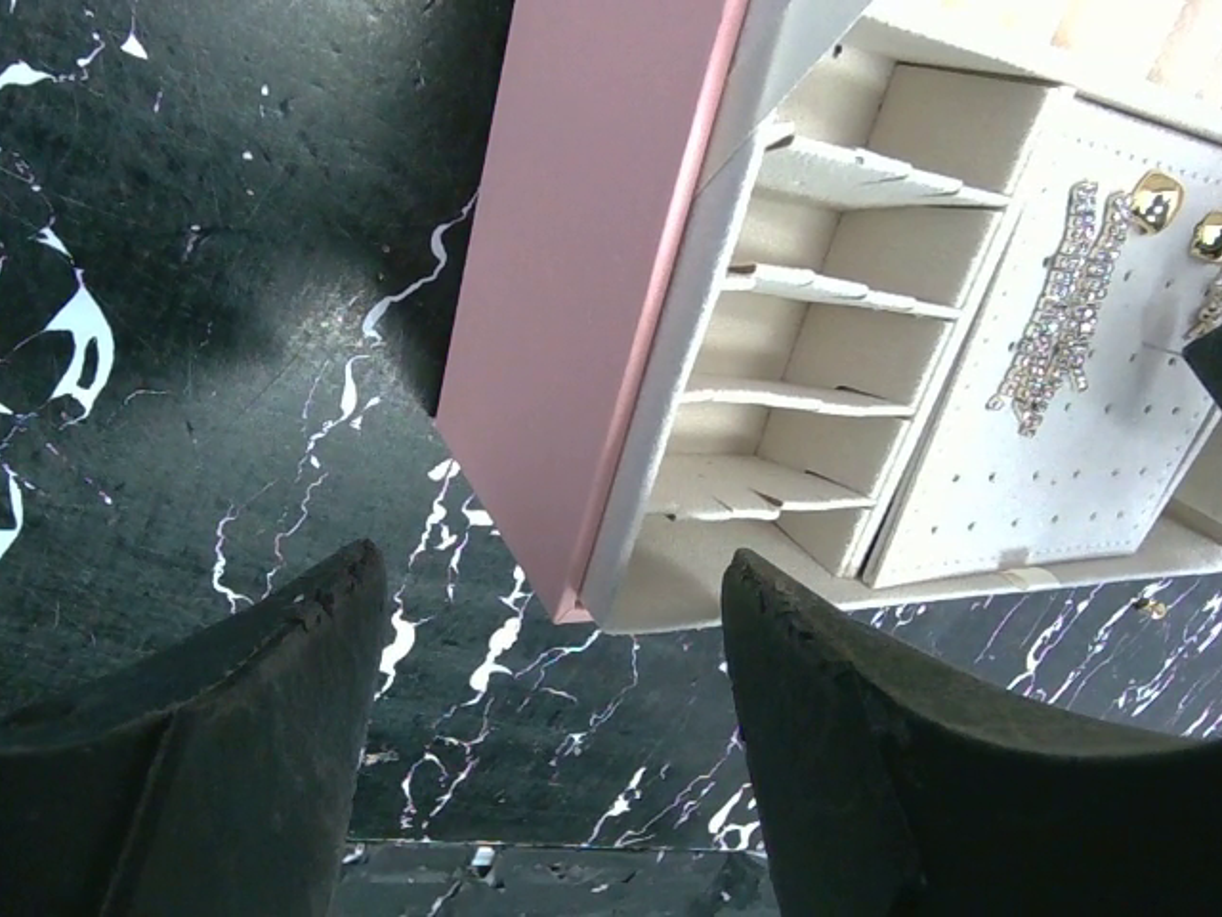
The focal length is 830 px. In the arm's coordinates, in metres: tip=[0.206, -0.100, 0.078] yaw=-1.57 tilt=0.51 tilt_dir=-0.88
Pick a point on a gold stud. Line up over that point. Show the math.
Gold stud: pixel (1159, 191)
Where the gripper would land: (550, 564)
Gap right in the picture ≈ 0.122 m
Gap up in the picture ≈ 0.056 m
Picture right, in the arm's axes = (cos(yaw), sin(yaw)) = (cos(-1.57), sin(-1.57)) = (0.001, -1.000)
Picture up, in the arm's axes = (-sin(yaw), cos(yaw)) = (1.000, 0.001)
Move = gap right × picture right + gap up × picture up = 0.122 × (0.001, -1.000) + 0.056 × (1.000, 0.001) = (0.056, -0.122) m
Target = tip + move = (0.206, -0.100) + (0.056, -0.122) = (0.262, -0.222) m
Distance to move = √(0.056² + (-0.122)²) = 0.134 m
Lined up to begin with (within 0.02 m)? 0.134 ≥ 0.02, so no
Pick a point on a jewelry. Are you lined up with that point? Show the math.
Jewelry: pixel (1053, 344)
Where the gripper would land: (550, 564)
Gap right in the picture ≈ 0.104 m
Gap up in the picture ≈ 0.028 m
Picture right, in the arm's axes = (cos(yaw), sin(yaw)) = (cos(-1.57), sin(-1.57)) = (0.001, -1.000)
Picture up, in the arm's axes = (-sin(yaw), cos(yaw)) = (1.000, 0.001)
Move = gap right × picture right + gap up × picture up = 0.104 × (0.001, -1.000) + 0.028 × (1.000, 0.001) = (0.028, -0.104) m
Target = tip + move = (0.206, -0.100) + (0.028, -0.104) = (0.234, -0.204) m
Distance to move = √(0.028² + (-0.104)²) = 0.108 m
Lined up (within 0.02 m)? 0.108 ≥ 0.02, so no
